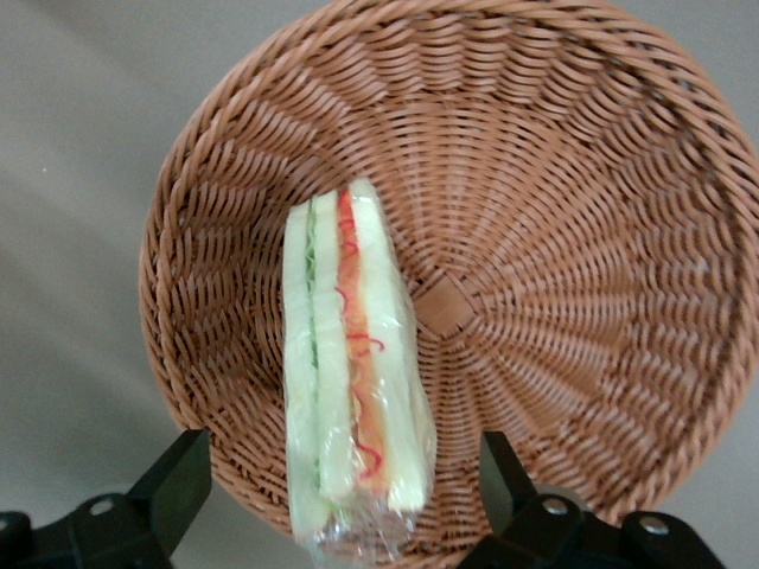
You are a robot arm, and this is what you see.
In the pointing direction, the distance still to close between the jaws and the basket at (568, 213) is 3 inches.
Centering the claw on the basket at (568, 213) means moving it 4 inches right and 3 inches up.
